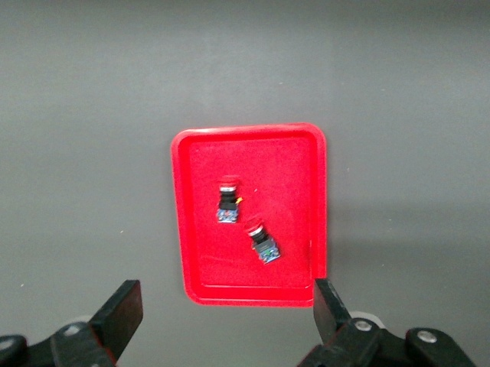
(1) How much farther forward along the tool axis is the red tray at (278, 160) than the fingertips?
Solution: approx. 14.7 inches
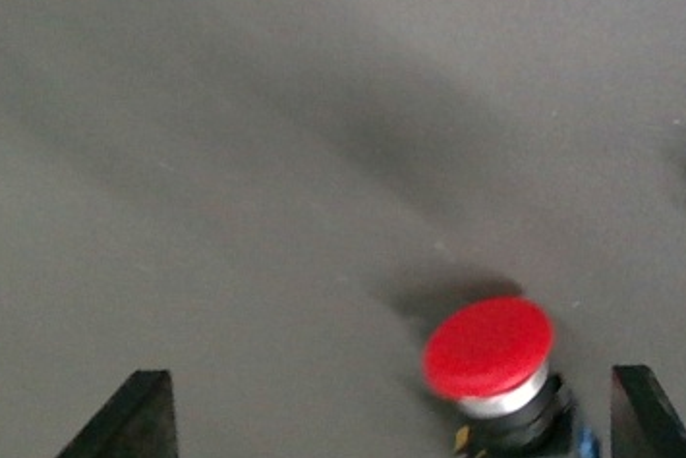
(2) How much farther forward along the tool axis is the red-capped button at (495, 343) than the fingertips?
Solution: approx. 1.7 inches
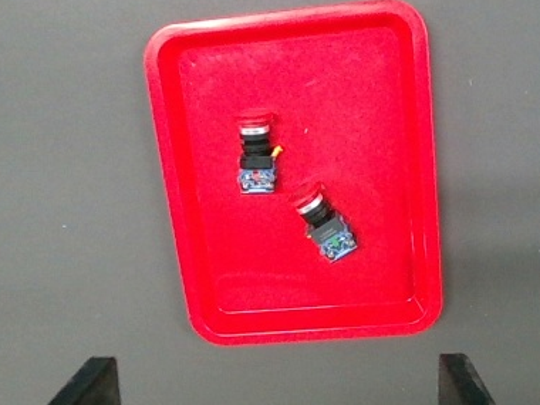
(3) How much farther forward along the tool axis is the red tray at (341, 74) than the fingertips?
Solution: approx. 15.2 inches
